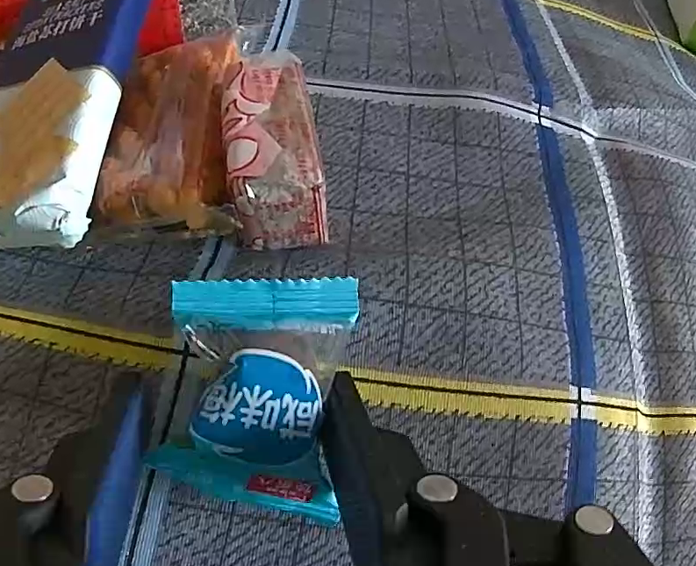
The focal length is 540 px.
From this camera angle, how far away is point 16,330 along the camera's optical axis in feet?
0.406

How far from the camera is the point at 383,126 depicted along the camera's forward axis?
17.8 centimetres

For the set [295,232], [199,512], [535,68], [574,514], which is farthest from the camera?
[535,68]

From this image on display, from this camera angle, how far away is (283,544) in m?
0.113

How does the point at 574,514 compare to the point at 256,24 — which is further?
the point at 256,24

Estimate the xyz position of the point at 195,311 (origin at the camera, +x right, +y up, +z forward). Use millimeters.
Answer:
(-34, -7, 117)

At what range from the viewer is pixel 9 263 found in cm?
13.3

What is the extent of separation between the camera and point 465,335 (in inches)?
5.66

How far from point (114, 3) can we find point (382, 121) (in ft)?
0.314

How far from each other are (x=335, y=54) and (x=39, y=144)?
4.74 inches

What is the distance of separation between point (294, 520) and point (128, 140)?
0.352ft

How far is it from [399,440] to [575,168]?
0.429ft

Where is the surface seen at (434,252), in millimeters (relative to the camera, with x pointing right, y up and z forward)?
(25, 9, 155)

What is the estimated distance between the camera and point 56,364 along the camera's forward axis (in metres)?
0.122

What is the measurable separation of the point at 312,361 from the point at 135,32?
0.105 m

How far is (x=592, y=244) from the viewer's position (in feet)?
0.541

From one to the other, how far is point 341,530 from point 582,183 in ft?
0.451

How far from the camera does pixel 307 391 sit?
0.106m

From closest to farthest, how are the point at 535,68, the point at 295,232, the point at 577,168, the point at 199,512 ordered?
1. the point at 199,512
2. the point at 295,232
3. the point at 577,168
4. the point at 535,68

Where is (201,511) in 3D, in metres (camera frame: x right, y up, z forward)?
(-0.031, -0.053, 0.113)

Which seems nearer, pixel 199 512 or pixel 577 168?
pixel 199 512

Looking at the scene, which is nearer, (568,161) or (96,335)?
(96,335)

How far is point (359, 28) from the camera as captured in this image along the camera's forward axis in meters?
0.207
